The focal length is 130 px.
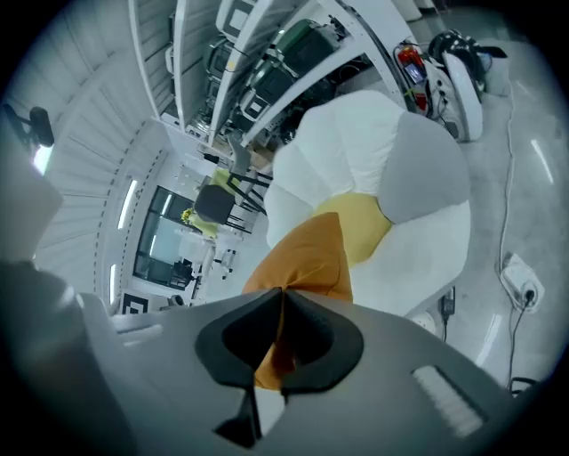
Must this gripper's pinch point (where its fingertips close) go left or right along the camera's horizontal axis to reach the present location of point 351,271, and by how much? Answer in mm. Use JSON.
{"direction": "right", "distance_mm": 233}

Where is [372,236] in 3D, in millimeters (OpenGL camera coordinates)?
(302, -46, -428)

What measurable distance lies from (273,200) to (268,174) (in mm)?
1263

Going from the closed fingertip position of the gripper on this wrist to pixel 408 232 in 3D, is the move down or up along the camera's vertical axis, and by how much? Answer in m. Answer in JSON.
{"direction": "up", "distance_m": 0.029}

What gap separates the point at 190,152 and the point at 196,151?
21.1 centimetres

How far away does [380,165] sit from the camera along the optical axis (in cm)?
36.6

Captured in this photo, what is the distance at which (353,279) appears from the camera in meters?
0.404

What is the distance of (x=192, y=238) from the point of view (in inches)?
74.62

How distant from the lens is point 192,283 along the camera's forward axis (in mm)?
4029

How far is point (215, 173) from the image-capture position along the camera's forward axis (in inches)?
65.37

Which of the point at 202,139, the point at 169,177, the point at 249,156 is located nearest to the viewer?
the point at 249,156

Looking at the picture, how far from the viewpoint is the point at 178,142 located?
3.374 metres

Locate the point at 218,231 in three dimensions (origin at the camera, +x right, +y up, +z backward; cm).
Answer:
(-94.5, -10.7, -174.8)

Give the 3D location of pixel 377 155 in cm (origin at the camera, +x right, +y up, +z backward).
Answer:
(29.0, 21.7, -35.5)

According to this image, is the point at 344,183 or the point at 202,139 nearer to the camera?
the point at 344,183

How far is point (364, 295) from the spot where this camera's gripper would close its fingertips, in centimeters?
38.4

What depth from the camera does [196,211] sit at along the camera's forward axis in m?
1.282

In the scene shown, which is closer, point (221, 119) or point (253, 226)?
point (221, 119)

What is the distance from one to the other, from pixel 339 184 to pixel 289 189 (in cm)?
25.7

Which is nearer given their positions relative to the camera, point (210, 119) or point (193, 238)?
point (210, 119)

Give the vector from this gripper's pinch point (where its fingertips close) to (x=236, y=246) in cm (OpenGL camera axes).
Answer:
(-81.2, -32.4, -202.8)

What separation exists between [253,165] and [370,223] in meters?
1.800

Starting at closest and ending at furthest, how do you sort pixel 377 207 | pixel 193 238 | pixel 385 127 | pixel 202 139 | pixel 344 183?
pixel 385 127
pixel 377 207
pixel 344 183
pixel 202 139
pixel 193 238

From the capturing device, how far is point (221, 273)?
7.452ft

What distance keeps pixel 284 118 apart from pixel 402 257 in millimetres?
1417

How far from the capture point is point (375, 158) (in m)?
0.366

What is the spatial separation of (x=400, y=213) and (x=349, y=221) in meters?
0.200
